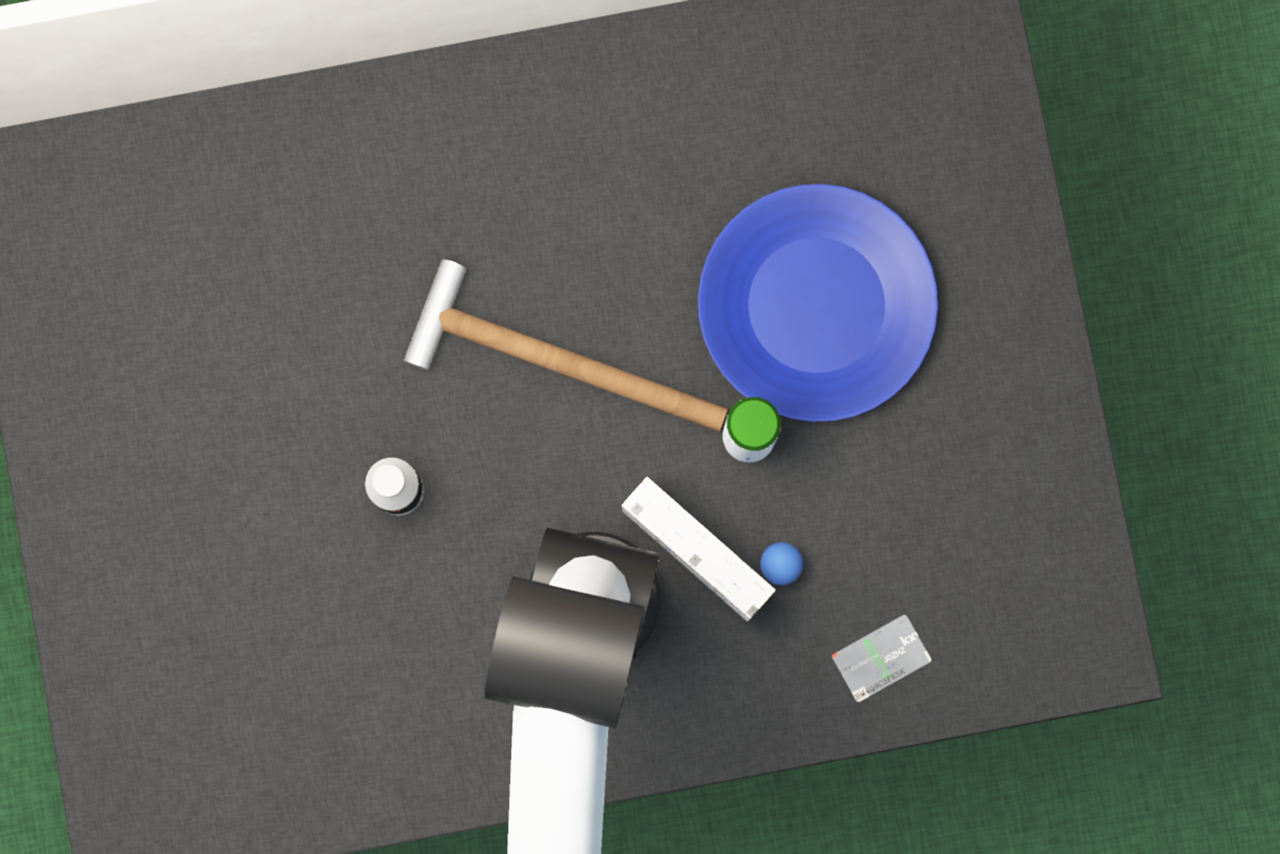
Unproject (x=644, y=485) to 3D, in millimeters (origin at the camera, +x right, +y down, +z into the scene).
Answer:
(4, 57, 2897)

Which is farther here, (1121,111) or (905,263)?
(1121,111)

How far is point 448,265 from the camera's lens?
2979 mm

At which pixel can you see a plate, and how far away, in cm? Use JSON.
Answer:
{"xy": [818, 302], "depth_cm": 299.7}

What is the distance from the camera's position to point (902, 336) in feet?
9.794

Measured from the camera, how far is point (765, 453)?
292.8 cm

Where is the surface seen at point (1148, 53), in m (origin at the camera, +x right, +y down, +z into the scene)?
(0.641, -0.471, 3.715)

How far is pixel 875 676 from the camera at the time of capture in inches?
116.65

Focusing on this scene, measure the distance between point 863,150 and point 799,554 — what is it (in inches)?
16.62

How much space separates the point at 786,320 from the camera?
299.5cm

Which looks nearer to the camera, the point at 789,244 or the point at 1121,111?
the point at 789,244

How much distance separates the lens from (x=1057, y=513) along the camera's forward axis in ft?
9.776

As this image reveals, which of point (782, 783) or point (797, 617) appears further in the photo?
point (782, 783)

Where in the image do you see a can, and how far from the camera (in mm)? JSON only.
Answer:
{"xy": [751, 429], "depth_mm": 2854}

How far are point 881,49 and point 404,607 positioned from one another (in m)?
0.750

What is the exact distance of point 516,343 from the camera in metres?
2.972

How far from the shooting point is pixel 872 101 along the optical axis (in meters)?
3.022

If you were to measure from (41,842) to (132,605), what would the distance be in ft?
2.497

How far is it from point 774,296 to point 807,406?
0.391 feet
